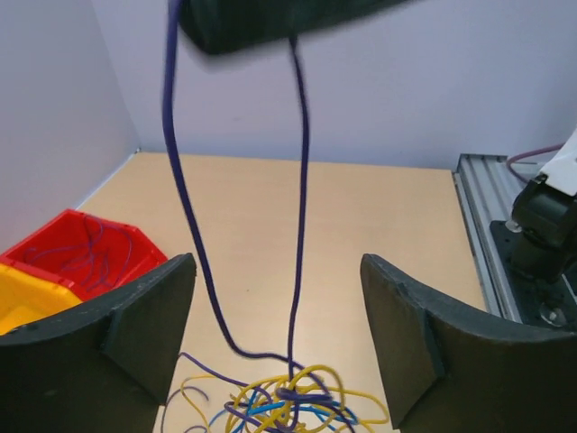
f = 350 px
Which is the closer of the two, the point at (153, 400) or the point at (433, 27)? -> point at (153, 400)
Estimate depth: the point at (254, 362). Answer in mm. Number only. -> 419
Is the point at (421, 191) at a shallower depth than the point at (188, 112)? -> yep
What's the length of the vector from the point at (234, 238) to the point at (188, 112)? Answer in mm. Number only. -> 355
